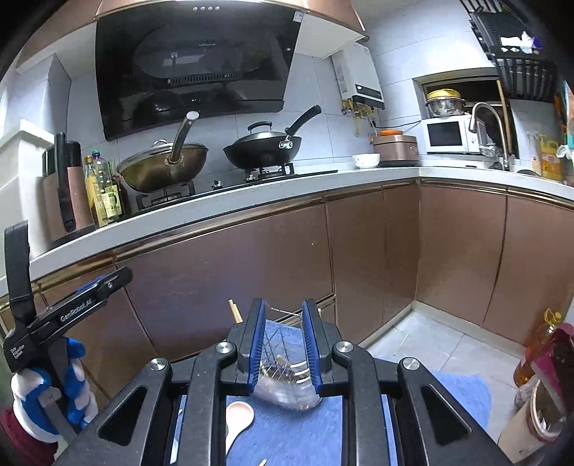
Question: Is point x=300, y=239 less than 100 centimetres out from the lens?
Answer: Yes

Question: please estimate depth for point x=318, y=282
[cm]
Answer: 67.9 centimetres

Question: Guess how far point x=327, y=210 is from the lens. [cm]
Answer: 63.6 centimetres

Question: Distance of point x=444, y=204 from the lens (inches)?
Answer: 31.3 inches

